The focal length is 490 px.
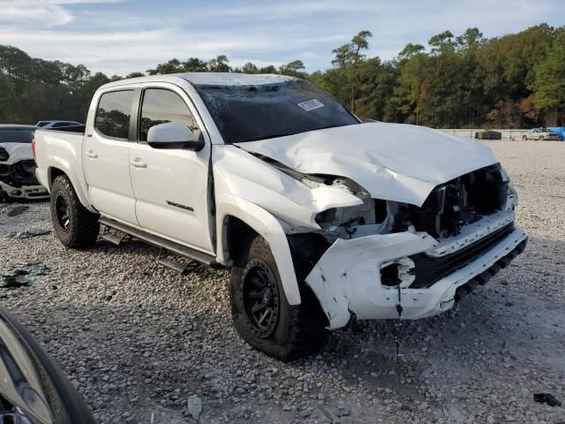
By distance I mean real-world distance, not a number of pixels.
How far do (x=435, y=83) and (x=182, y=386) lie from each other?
80118 millimetres

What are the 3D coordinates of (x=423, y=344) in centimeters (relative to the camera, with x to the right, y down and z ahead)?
(101, 96, 351)

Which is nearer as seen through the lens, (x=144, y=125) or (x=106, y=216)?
(x=144, y=125)

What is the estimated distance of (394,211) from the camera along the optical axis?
3.03 metres

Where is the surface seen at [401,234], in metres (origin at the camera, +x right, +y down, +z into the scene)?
(0.68, 0.13, 2.79)

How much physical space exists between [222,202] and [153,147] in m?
0.70

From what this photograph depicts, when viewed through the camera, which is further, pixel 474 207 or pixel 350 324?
pixel 474 207

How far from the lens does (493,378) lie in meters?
3.07

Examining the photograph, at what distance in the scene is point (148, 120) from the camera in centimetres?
442

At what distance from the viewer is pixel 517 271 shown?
491 cm

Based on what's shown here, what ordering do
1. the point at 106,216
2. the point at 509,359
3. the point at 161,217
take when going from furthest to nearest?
the point at 106,216 > the point at 161,217 > the point at 509,359

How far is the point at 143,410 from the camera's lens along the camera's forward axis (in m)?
2.82

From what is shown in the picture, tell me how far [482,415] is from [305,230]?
4.68 ft

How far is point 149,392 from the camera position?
9.80ft

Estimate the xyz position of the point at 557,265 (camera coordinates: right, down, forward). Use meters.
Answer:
(2.86, 0.56, 5.08)

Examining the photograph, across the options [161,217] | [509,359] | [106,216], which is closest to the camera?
[509,359]

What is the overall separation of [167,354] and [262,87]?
246cm

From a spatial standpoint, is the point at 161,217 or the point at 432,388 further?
the point at 161,217

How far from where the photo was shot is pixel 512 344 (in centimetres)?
349

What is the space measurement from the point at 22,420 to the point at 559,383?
293 centimetres

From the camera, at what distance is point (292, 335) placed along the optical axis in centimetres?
308

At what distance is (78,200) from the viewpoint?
5672mm

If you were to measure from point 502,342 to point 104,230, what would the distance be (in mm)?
5094
